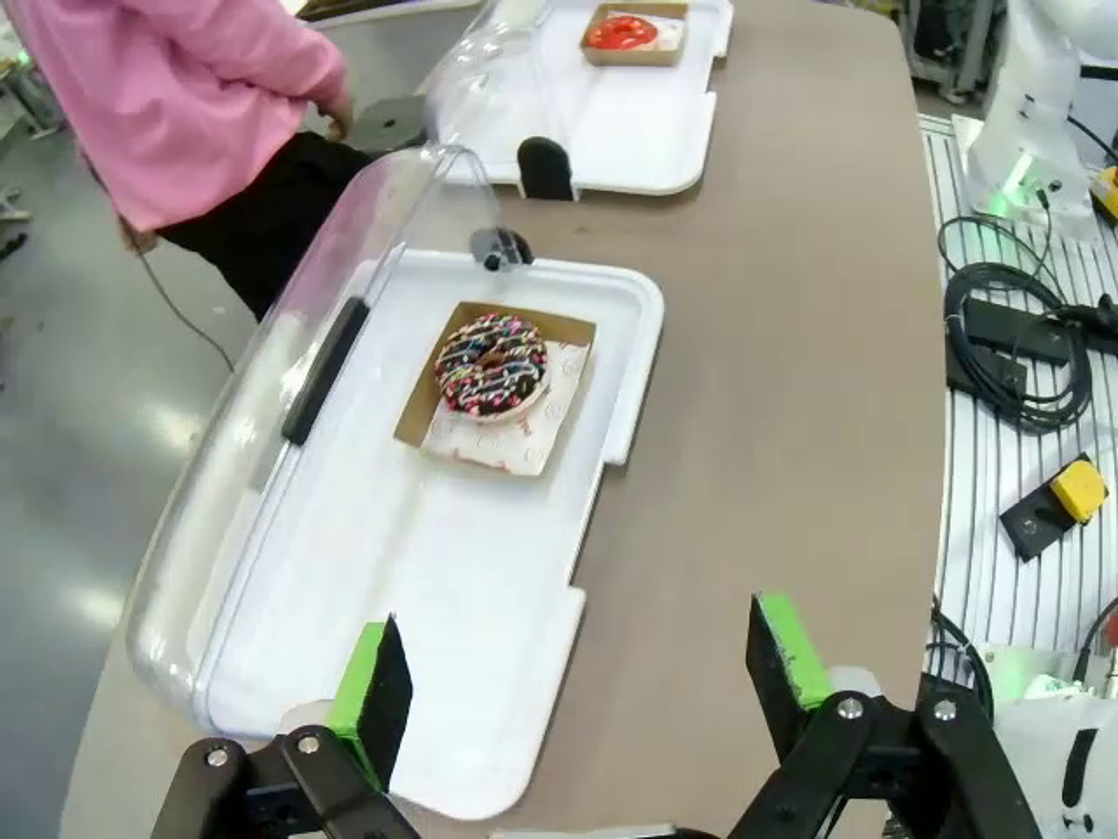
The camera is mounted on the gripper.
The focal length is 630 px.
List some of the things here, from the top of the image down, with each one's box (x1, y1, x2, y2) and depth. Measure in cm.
white plastic tray: [444, 0, 734, 196]; 65.4 cm
clear plastic dome lid: [424, 0, 587, 164]; 54.4 cm
red frosted donut: [587, 16, 659, 51]; 72.0 cm
clear plastic dome lid: [128, 147, 519, 722]; 44.9 cm
white plastic tray: [194, 252, 664, 820]; 49.1 cm
cardboard food tray: [393, 302, 596, 449]; 50.4 cm
chocolate donut with sprinkles: [435, 313, 549, 421]; 50.3 cm

